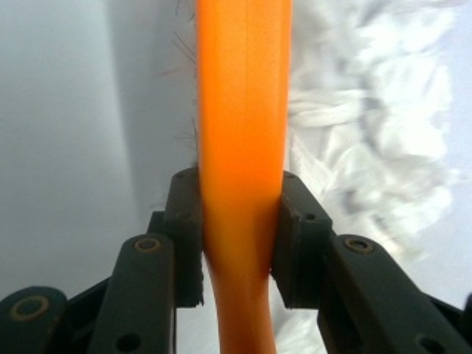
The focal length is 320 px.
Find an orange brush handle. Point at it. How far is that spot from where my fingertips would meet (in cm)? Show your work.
Where the fingertips would meet: pixel (229, 195), depth ≈ 11.2 cm
Orange brush handle: pixel (242, 33), depth ≈ 7.3 cm
Forward = object depth − fingertip depth = 7.3 − 11.2 = -3.9 cm
Right of the fingertips ≈ 0.0 cm
Down from the fingertips ≈ -3.9 cm
Distance = √(forward² + right² + down²) = √((-3.9)² + 0.0² + (-3.9)²) = 5.5 cm
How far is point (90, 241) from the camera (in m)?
0.148
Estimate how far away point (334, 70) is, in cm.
15.9
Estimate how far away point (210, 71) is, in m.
0.076
